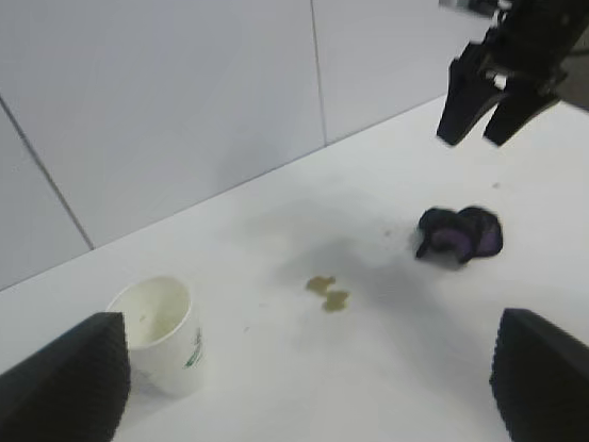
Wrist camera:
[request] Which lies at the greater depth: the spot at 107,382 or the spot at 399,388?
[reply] spot at 399,388
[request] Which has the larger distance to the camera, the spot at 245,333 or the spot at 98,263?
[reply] spot at 98,263
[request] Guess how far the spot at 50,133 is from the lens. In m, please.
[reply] 0.673
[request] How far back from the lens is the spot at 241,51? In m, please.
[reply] 0.745
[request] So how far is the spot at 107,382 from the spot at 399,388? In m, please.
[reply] 0.505
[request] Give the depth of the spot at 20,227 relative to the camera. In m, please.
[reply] 0.727
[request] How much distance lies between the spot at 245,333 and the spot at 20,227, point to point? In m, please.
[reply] 0.327
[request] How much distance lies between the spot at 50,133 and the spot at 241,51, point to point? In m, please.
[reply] 0.262
